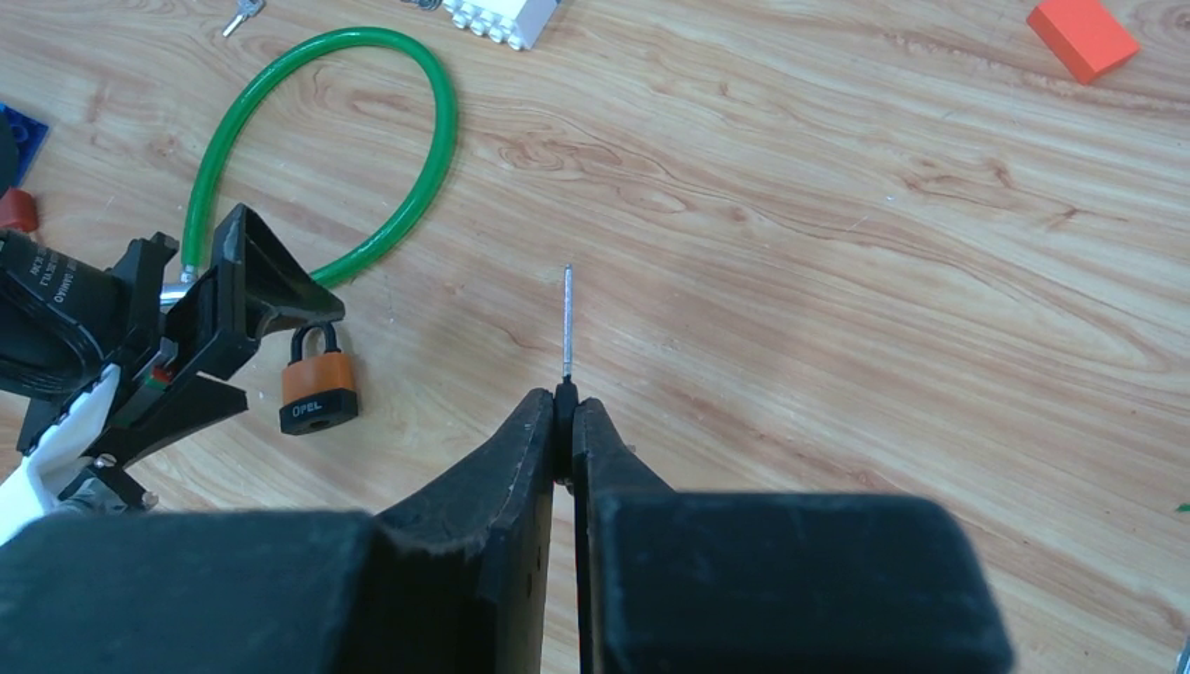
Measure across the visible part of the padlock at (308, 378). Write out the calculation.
Physical size ≈ 4.3 cm
Opposite edges: (283, 384), (352, 370)
Size in the image = √((352 − 283)² + (384 − 370)²) = 70 px
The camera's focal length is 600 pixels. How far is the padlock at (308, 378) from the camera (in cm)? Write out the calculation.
Depth = focal length × physical size / size in the image = 600 × 4.3 / 70 = 36.9 cm
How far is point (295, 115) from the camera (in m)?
0.441
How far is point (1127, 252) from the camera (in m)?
0.305
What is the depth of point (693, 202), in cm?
36.1
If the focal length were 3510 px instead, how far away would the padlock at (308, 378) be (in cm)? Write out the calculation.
Depth = focal length × physical size / size in the image = 3510 × 4.3 / 70 = 215.6 cm
